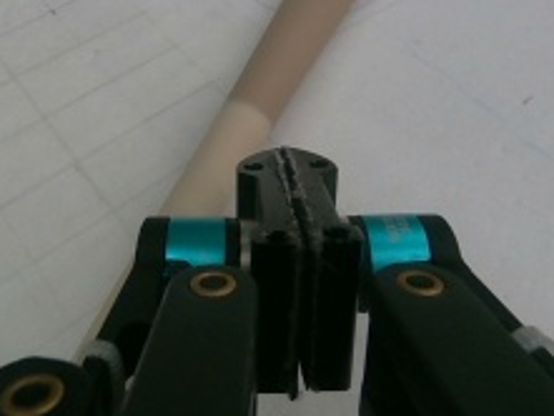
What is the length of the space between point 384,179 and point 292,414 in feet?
0.219

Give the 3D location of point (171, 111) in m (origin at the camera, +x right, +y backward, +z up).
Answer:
(-0.031, -0.157, 0.028)

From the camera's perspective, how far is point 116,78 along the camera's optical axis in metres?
0.161

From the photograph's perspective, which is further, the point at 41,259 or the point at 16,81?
the point at 16,81

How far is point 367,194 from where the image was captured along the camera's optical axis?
0.491ft

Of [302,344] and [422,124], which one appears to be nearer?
[302,344]

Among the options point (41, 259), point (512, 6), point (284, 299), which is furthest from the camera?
point (512, 6)

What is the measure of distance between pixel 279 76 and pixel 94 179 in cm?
6.0

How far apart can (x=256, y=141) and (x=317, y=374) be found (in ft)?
0.269

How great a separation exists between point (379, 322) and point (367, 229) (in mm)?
16

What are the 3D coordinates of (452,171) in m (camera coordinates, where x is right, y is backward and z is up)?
(0.048, -0.156, 0.010)

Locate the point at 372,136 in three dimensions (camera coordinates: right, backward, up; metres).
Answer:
(0.027, -0.159, 0.021)

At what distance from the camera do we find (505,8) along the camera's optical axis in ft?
0.625

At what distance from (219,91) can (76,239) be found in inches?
2.40

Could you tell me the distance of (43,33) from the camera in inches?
6.62

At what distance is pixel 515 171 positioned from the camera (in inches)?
6.21

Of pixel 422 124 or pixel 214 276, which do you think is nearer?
pixel 214 276

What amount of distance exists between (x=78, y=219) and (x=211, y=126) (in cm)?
4.4

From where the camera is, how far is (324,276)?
0.247 ft

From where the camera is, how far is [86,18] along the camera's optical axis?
0.567ft

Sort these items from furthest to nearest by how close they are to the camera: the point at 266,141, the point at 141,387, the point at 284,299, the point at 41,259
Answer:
the point at 266,141, the point at 41,259, the point at 284,299, the point at 141,387

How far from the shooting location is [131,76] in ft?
0.532

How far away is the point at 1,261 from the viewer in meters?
0.131
